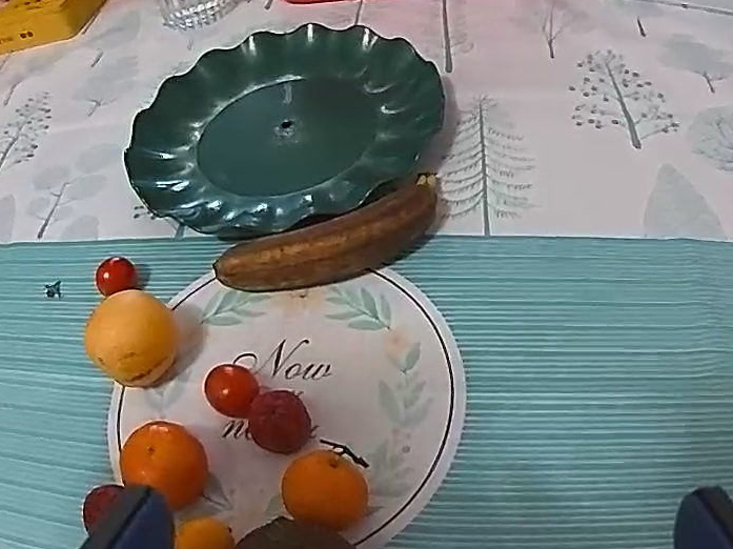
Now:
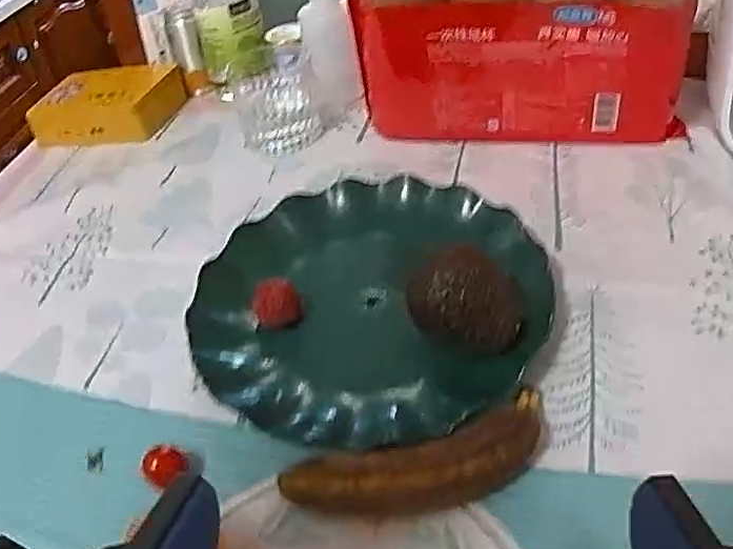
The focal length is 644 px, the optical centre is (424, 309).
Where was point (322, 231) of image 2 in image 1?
[238, 76]
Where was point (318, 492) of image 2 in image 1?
[249, 266]
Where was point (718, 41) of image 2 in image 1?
out of view
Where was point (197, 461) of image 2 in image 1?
[143, 270]
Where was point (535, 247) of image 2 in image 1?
[427, 64]
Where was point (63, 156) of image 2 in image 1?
out of view
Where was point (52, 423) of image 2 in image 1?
[11, 271]
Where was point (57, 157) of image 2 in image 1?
out of view
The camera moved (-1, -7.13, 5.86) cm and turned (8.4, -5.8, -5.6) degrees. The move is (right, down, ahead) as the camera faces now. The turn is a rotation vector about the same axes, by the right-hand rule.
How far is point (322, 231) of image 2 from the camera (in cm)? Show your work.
Match in image 1: (238, 76)
Lens distortion: too large to triangulate
Estimated depth ≈ 48.0 cm
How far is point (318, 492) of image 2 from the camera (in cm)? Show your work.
Match in image 1: (249, 266)
Lens distortion: too large to triangulate
Estimated depth ≈ 31.3 cm
